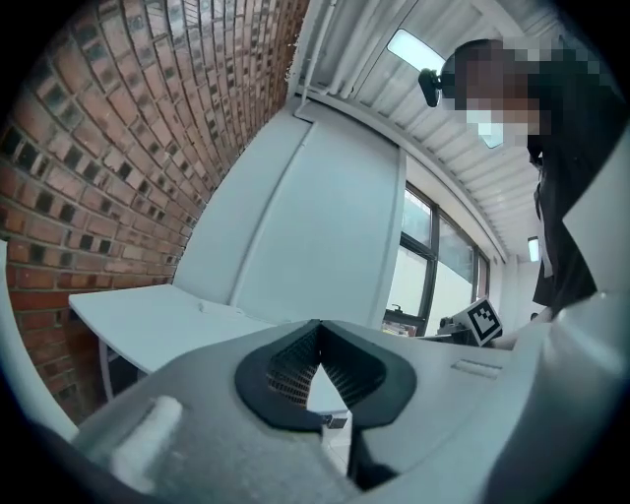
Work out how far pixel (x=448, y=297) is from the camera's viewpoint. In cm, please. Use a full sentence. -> From the viewpoint of this photo, pixel (x=448, y=297) is 177.4 centimetres away.
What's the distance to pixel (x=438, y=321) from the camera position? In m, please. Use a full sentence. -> From the lens, pixel (x=438, y=321) is about 1.638 metres away.
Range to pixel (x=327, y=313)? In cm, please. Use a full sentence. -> Looking through the camera, pixel (x=327, y=313) is about 89.5 centimetres away.
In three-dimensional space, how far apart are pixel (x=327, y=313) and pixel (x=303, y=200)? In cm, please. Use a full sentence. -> The real-world distance between pixel (x=327, y=313) and pixel (x=303, y=200) is approximately 76.0 centimetres.
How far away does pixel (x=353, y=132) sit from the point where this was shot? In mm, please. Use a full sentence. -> From the lens, pixel (x=353, y=132) is about 1257 millimetres away.
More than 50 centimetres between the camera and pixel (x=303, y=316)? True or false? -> True
